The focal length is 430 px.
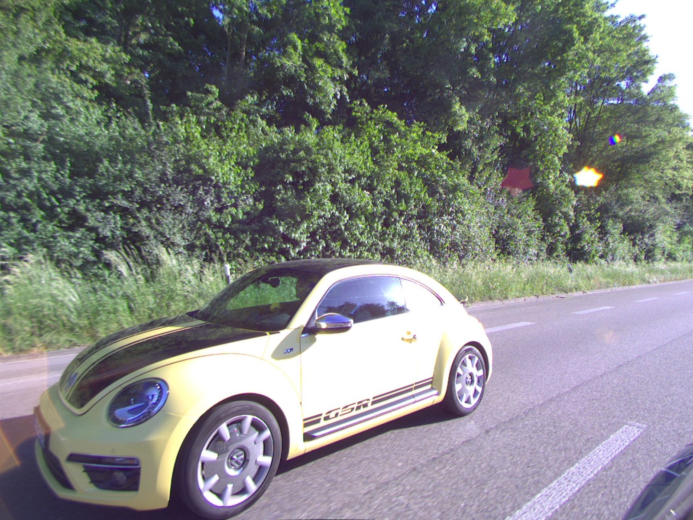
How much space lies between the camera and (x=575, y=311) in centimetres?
1247

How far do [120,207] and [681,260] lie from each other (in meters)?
50.9

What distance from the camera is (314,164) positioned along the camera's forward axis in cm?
1300

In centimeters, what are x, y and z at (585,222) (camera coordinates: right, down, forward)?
(1563, -239, 2885)

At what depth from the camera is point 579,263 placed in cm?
2789

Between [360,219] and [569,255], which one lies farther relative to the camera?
[569,255]

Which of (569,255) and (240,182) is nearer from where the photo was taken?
(240,182)

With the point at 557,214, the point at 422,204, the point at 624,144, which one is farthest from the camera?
the point at 624,144

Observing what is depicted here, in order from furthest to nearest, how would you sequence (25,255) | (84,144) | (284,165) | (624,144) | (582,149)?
(582,149), (624,144), (284,165), (84,144), (25,255)

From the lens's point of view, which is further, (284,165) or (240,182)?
(284,165)

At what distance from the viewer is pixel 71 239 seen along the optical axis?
28.5ft

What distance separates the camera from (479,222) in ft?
67.3

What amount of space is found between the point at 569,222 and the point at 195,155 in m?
25.6

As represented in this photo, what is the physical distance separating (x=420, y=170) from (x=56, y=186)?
13.2m

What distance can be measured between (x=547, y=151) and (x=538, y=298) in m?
13.3

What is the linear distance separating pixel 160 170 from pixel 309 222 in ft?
14.3

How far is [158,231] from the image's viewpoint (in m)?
9.90

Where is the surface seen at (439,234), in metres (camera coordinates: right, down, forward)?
(3.64, -0.97, 17.01)

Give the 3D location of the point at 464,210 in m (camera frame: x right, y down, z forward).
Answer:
(5.04, -2.04, 18.55)

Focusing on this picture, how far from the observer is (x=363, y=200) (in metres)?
14.2

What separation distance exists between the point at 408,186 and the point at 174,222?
332 inches

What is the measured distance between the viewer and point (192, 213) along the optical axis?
10.8 meters

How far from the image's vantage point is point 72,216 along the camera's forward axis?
29.4 feet
